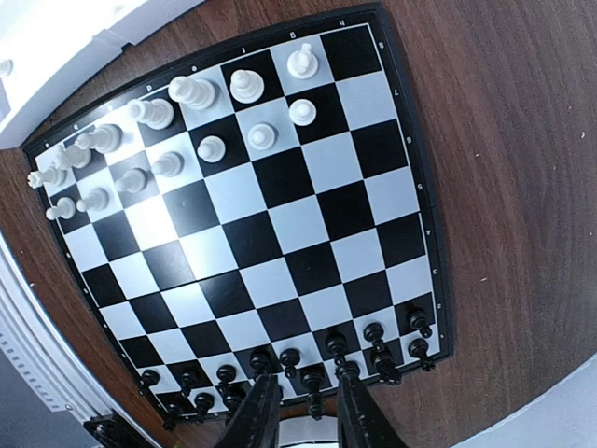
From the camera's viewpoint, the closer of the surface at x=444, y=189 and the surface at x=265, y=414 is the surface at x=265, y=414.
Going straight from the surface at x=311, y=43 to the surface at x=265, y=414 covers 7.3 inches.
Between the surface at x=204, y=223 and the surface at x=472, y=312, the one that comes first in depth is the surface at x=204, y=223.
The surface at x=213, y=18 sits 6.9 inches from the camera.
